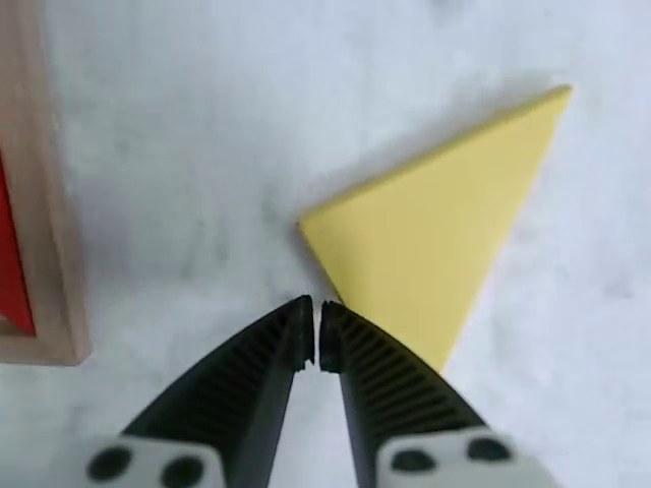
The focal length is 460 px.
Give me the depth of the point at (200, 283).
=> 0.124 metres
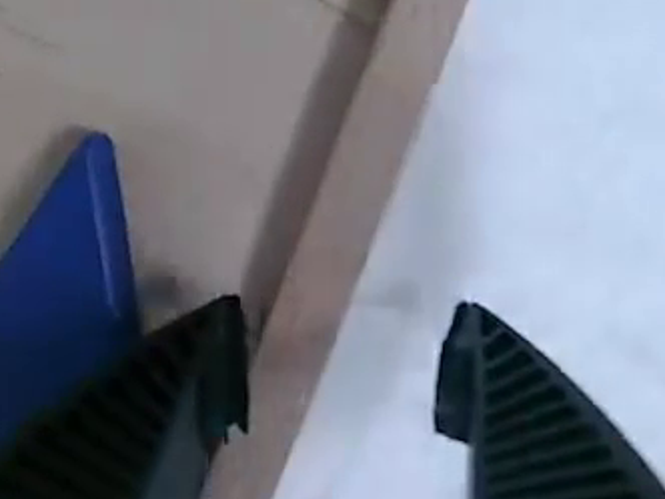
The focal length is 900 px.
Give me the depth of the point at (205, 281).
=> 0.142 metres
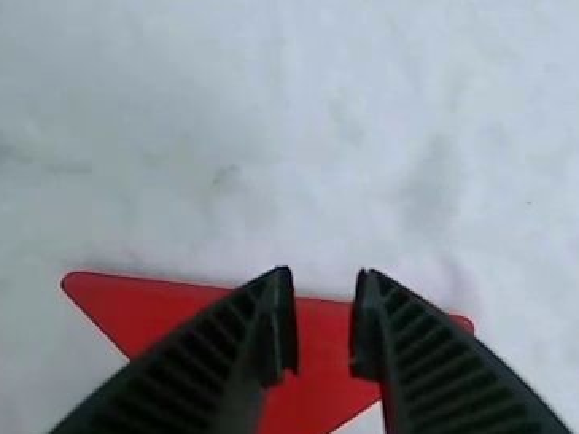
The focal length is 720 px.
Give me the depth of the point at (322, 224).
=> 0.164 metres
